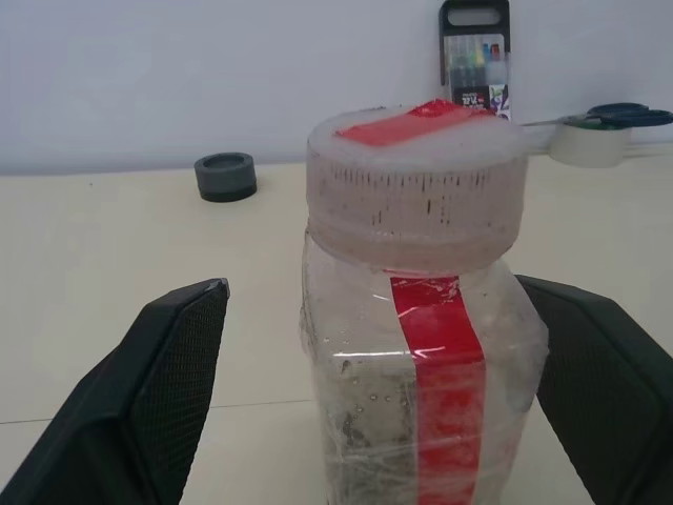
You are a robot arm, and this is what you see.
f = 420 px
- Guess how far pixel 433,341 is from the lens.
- Approx. 7.0 cm
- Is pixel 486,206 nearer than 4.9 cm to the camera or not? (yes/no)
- No
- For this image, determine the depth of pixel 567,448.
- Approx. 7.9 cm
